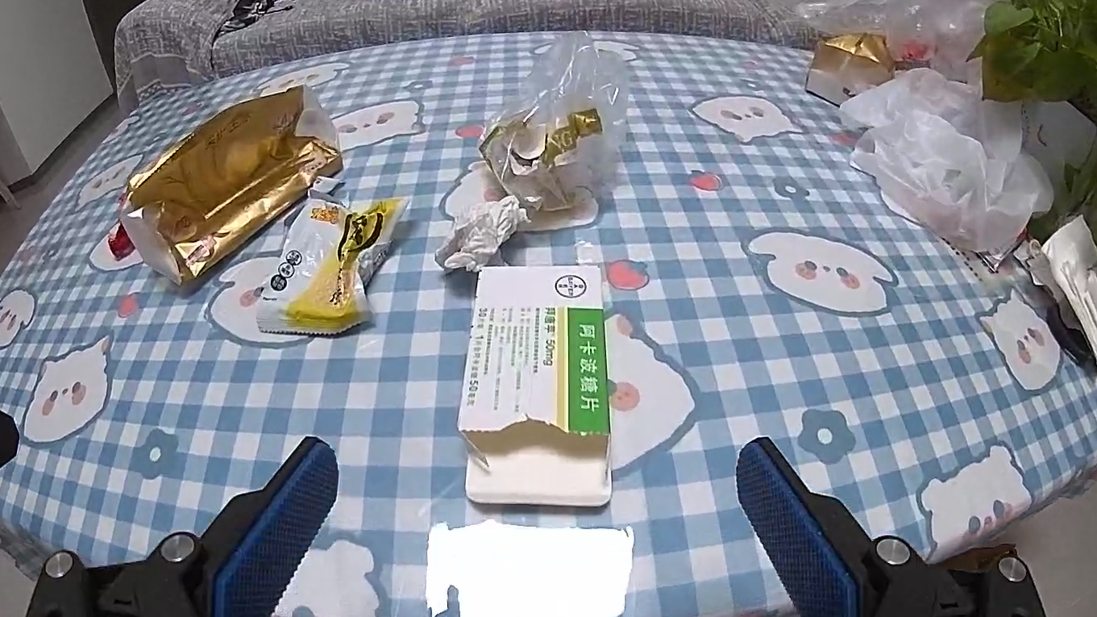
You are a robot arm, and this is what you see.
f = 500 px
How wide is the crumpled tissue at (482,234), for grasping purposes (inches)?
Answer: 1.0 in
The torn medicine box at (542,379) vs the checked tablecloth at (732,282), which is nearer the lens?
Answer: the torn medicine box
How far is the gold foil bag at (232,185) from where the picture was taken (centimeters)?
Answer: 30.9 cm
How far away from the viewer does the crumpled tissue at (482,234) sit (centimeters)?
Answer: 25.4 cm
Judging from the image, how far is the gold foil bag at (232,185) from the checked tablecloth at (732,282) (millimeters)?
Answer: 349 mm
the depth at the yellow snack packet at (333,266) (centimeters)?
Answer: 27.8 cm
